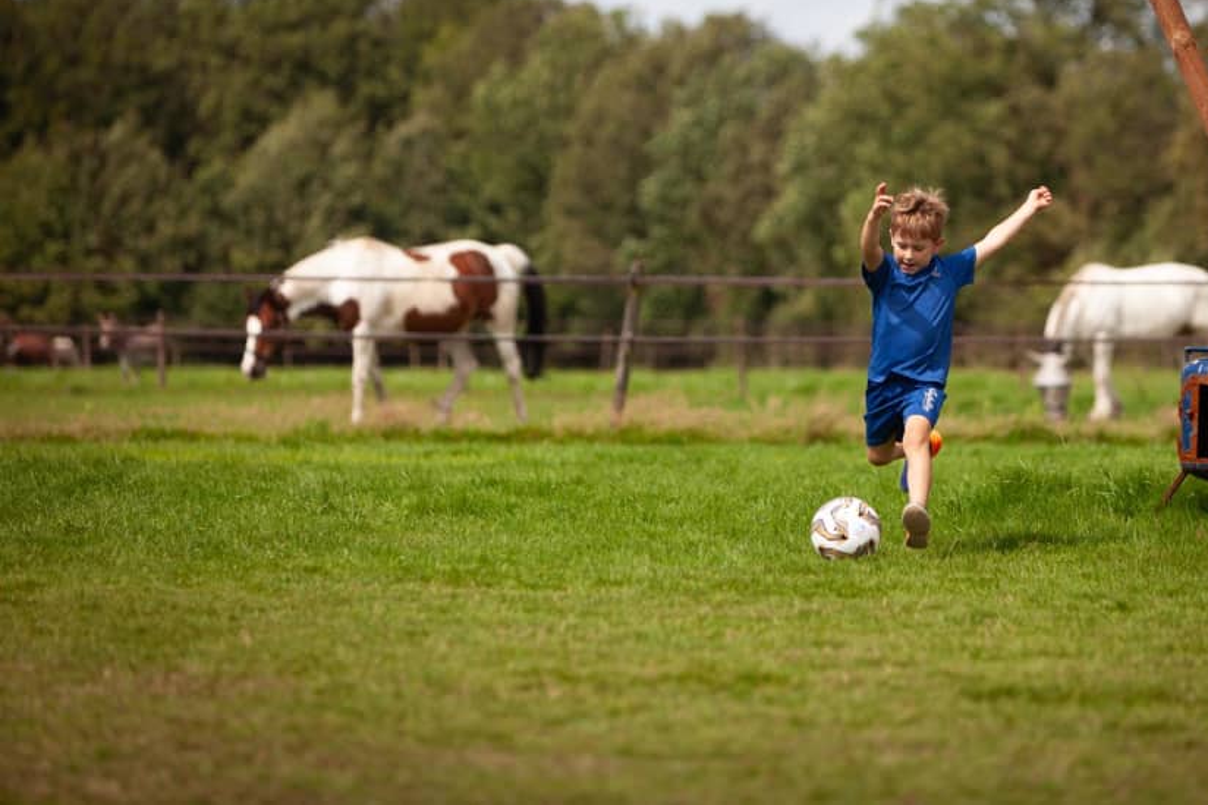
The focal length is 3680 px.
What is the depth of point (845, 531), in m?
15.348
